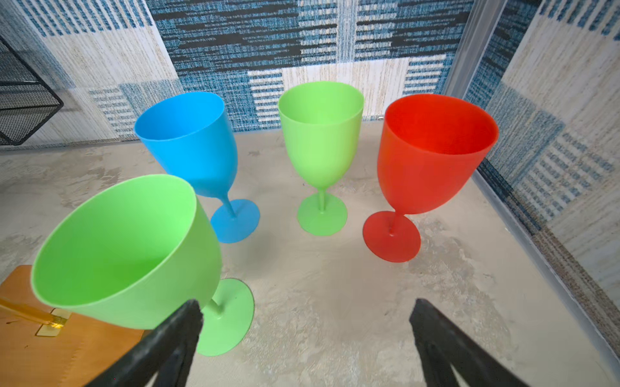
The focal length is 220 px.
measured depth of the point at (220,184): 24.1 cm
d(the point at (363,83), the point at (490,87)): 22.4 cm
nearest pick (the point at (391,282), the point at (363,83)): The point at (391,282)
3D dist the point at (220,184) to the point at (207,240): 10.8 cm
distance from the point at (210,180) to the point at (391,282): 23.4 cm
